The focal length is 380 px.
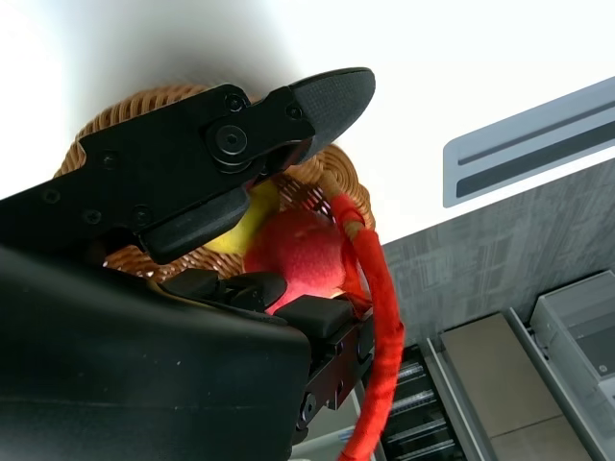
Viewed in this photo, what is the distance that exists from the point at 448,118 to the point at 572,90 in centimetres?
11.5

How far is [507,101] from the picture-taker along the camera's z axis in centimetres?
30.9

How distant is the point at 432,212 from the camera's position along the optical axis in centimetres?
40.3

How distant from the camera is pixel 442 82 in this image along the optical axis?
0.278m

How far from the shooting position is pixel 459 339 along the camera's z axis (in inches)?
121.12

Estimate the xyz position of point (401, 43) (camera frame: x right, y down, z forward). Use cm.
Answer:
(5.9, -12.3, 24.5)

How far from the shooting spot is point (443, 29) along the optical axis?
0.807 ft

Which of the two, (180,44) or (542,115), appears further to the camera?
(542,115)

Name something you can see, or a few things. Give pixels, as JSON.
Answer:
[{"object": "red round apple", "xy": [300, 254]}]

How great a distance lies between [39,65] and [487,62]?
28.6 cm

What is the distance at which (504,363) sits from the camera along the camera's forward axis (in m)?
2.915

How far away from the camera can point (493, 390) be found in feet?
9.381

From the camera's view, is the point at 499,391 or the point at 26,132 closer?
the point at 26,132

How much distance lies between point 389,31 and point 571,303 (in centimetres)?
299.8

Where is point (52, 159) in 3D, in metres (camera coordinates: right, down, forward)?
(-0.166, -0.047, 0.241)

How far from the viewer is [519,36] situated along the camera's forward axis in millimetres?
264

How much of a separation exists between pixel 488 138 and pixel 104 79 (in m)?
0.304

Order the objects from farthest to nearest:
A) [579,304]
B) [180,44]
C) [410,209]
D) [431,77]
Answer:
[579,304] → [410,209] → [431,77] → [180,44]
